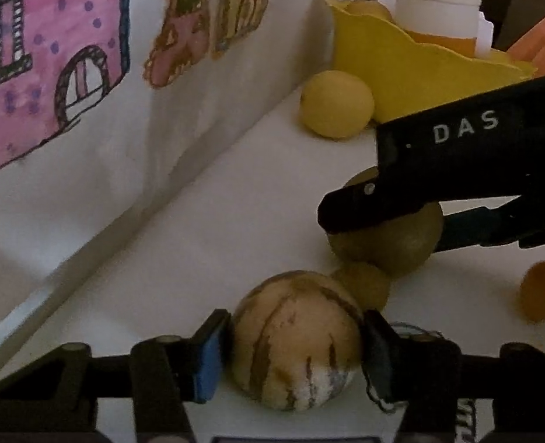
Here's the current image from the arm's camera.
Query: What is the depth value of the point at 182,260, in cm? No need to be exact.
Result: 20 centimeters
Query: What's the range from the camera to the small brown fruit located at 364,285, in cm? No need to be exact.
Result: 19 centimeters
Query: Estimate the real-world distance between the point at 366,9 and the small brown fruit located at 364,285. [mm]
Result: 294 millimeters
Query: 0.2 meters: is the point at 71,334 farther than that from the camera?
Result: no
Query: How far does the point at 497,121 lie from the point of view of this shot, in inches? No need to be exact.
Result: 4 inches
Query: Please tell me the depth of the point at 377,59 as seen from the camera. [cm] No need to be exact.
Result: 34 centimeters
